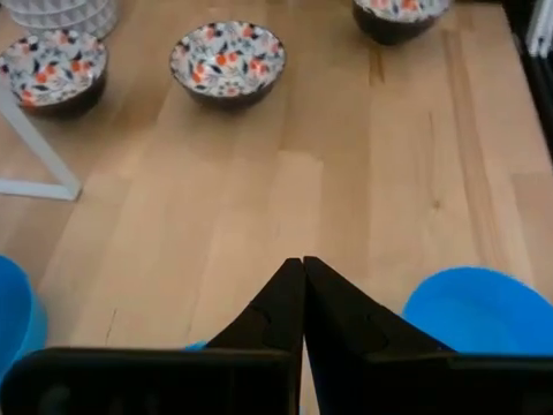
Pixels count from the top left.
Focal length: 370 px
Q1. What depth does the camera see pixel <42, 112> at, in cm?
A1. about 35.6 centimetres

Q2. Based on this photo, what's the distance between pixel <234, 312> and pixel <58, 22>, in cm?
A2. about 41.8 centimetres

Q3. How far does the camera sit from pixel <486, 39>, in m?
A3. about 0.510 metres

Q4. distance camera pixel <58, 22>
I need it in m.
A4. about 0.445 metres

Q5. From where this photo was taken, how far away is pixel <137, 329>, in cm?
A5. about 29.3 centimetres

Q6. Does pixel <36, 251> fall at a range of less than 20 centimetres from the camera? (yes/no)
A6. no

